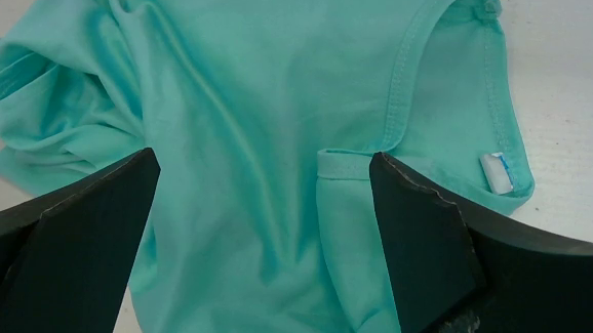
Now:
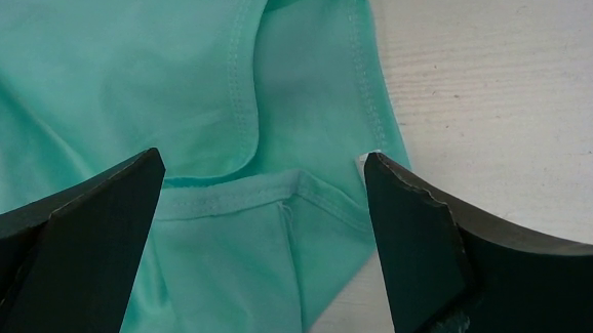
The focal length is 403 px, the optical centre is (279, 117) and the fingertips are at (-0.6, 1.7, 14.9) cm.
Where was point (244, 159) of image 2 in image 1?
[390, 143]
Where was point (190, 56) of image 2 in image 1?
[367, 51]
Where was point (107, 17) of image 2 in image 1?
[298, 10]
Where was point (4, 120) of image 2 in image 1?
[186, 83]
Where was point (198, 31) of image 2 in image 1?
[376, 33]
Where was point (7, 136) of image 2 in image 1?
[189, 97]
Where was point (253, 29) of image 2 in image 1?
[423, 41]
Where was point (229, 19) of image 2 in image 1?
[402, 30]
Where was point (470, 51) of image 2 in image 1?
[582, 88]
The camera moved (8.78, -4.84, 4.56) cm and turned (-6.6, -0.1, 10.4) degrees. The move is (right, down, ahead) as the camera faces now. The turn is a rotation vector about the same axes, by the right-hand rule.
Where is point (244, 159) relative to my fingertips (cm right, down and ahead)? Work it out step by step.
Match in image 1: (390, 143)
Lens distortion: small
Without the rotation = (390, 143) rotated by (6.6, 0.1, -10.4) degrees = (390, 76)
Parallax in x = 390 − 244 = 146 px
Pixels from centre = 390 − 279 = 111 px
Depth = (focal length × move right − pixels from centre × move ahead) ÷ parallax = (403 × 8.78 − 111 × 4.56) ÷ 146 = (3538.34 − 506.16) ÷ 146 = 3032.18 ÷ 146 = 20.8 cm
Right of the camera = (x − centre x) × depth ÷ focal length = (244 − 279) × 20.8 ÷ 403 = -1.8 cm
Down from the camera = (y − centre y) × depth ÷ focal length = (159 − 117) × 20.8 ÷ 403 = 2.2 cm
Offset = (right, down, depth) − fingertips = (-1.8, 2.2, 20.8) − (-0.6, 1.7, 14.9) = (-1.2, 0.5, 5.9) cm
Would the fingertips close on that exact spot? no
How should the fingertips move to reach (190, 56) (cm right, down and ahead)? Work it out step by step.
Match in image 1: (367, 51)
Lens distortion: small
Without the rotation = (367, 51) rotated by (6.6, 0.1, -10.4) degrees = (352, -13)
Parallax in x = 352 − 190 = 162 px
Pixels from centre = 352 − 279 = 73 px
Depth = (focal length × move right − pixels from centre × move ahead) ÷ parallax = (403 × 8.78 − 73 × 4.56) ÷ 162 = (3538.34 − 332.88) ÷ 162 = 3205.46 ÷ 162 = 19.8 cm
Right of the camera = (x − centre x) × depth ÷ focal length = (190 − 279) × 19.8 ÷ 403 = -4.4 cm
Down from the camera = (y − centre y) × depth ÷ focal length = (56 − 117) × 19.8 ÷ 403 = -3.0 cm
Offset = (right, down, depth) − fingertips = (-4.4, -3.0, 19.8) − (-0.6, 1.7, 14.9) = (-3.8, -4.7, 4.9) cm
Would the fingertips close on that exact spot? no
